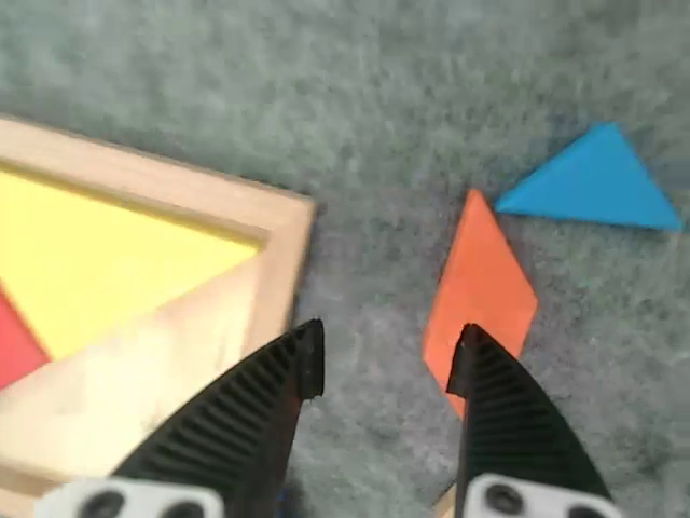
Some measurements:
Camera-to-spot at (589,340) range? [inches] Use a full sentence.
Relative to the camera, the spot at (589,340) sits at a depth of 5.6 in.

Depth to the tabletop at (377,130), please. [inches] Use a full sentence.
Measured from the camera, the tabletop at (377,130) is 5.2 in away.

Say the depth of the spot at (41,283). [inches] Use a full sentence.
In this image, the depth of the spot at (41,283) is roughly 5.4 in.

How far from the camera would you say the spot at (332,16) is? [inches] Tell me briefly.
The camera depth at the spot at (332,16) is 5.0 in.

Please estimate how far the tabletop at (377,130) lies from the spot at (128,83). [inches] Use a full sentence.
The tabletop at (377,130) and the spot at (128,83) sit about 2.7 in from each other.

i need the depth for the spot at (430,81)
[inches] Use a full sentence.
The estimated depth of the spot at (430,81) from the camera is 5.1 in.

Checking: how far is the spot at (128,83) from my camera right now? [inches] Use a full sentence.
From where the picture was taken, the spot at (128,83) is about 5.3 in away.

